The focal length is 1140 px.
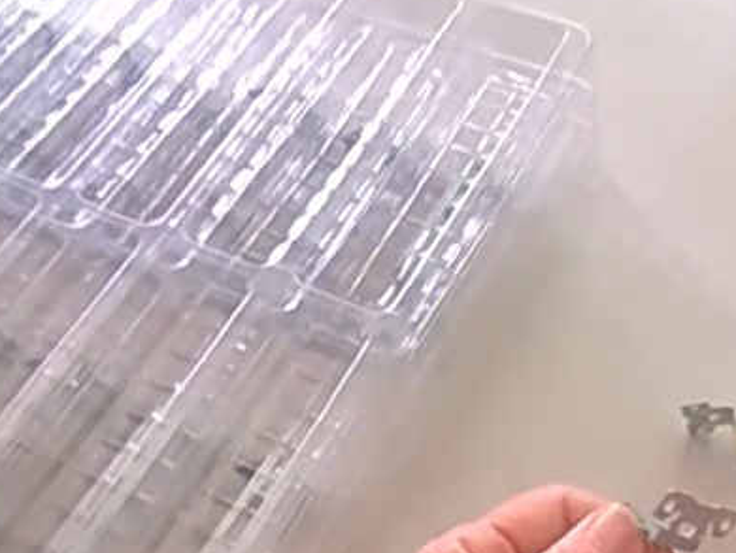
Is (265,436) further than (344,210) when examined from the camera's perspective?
No

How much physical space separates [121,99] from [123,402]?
0.541 ft

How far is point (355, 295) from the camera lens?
459 millimetres

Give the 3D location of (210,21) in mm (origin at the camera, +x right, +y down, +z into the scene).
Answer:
(-75, -122, 564)

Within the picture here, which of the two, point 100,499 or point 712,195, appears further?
point 712,195

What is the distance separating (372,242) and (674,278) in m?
0.14

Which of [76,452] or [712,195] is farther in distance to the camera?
[712,195]

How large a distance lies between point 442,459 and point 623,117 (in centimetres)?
21.3

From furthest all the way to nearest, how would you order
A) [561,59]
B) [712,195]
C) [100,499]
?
[712,195] > [561,59] > [100,499]

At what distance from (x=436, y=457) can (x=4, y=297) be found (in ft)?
0.62

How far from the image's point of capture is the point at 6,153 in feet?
1.76

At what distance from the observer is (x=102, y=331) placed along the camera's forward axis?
1.496 ft

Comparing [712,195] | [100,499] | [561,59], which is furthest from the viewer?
[712,195]

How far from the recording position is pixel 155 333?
0.47 m

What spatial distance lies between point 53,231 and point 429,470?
0.624 ft

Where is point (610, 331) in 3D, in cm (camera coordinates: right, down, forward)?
(10.7, 2.4, 49.5)

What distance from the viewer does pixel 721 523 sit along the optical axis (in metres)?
0.34

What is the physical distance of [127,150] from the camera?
530mm

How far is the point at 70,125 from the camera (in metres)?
0.55

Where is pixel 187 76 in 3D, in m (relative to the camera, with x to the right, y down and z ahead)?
(-0.083, -0.093, 0.549)

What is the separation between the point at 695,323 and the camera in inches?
19.55

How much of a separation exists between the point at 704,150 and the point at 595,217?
2.84 inches

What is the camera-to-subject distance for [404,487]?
435mm
